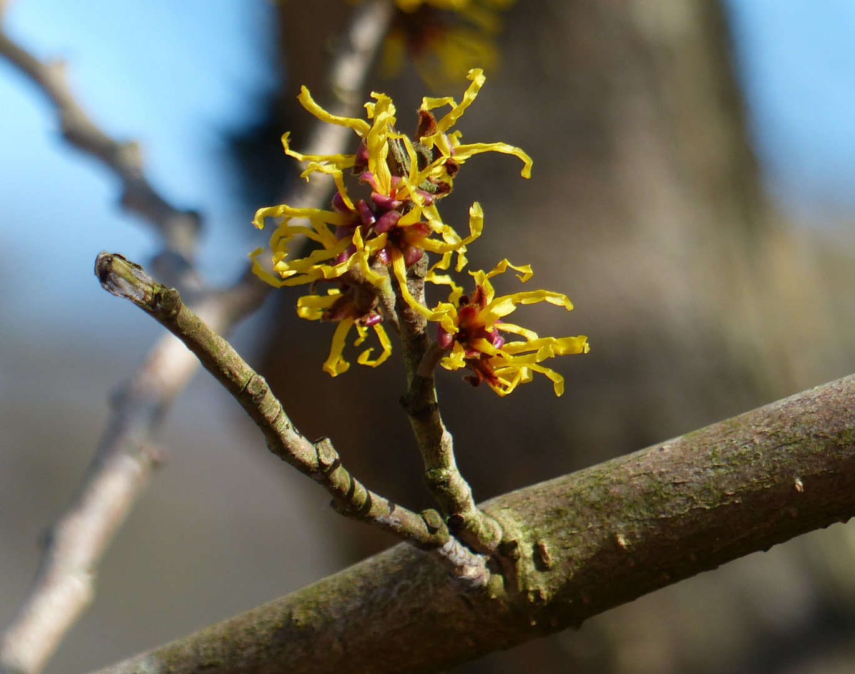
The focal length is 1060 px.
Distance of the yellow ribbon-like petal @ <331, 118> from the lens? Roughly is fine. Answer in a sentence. The camera is separated from the yellow ribbon-like petal @ <331, 118> by 6in.
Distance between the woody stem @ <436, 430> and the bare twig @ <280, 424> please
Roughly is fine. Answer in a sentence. The direct distance between the woody stem @ <436, 430> and the bare twig @ <280, 424> works out to 1in.
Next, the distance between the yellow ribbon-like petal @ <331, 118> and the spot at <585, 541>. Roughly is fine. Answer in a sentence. The real-world distance between the yellow ribbon-like petal @ <331, 118> and the spot at <585, 541> is approximately 3in.
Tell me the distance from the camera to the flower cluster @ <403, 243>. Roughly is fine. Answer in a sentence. From the viewpoint of this photo, the flower cluster @ <403, 243> is 5in away.
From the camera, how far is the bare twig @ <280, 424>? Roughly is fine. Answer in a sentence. The camera sees the bare twig @ <280, 424> at a depth of 5in.
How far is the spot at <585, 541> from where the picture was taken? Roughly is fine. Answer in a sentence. In this image, the depth of the spot at <585, 541> is roughly 6in.
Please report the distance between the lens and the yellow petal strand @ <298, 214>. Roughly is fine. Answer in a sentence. The z-distance from the camera to the yellow petal strand @ <298, 214> is 5in.
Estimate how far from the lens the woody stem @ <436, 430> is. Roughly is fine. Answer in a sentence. In camera coordinates, the woody stem @ <436, 430> has a depth of 6in.
